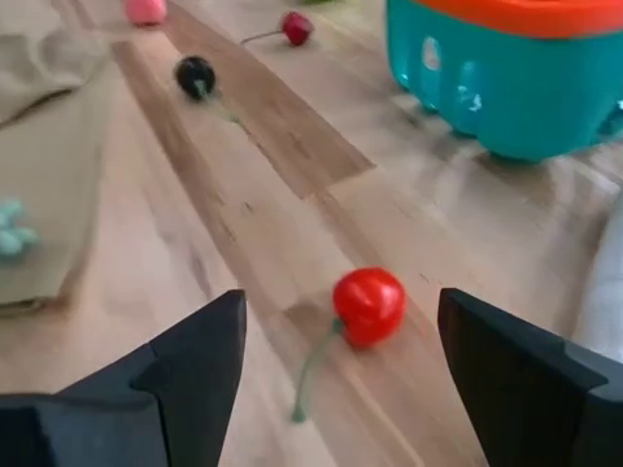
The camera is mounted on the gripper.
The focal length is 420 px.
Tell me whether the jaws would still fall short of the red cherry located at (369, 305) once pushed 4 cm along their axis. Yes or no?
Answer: no
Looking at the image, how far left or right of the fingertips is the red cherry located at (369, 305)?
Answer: 0.9 cm right
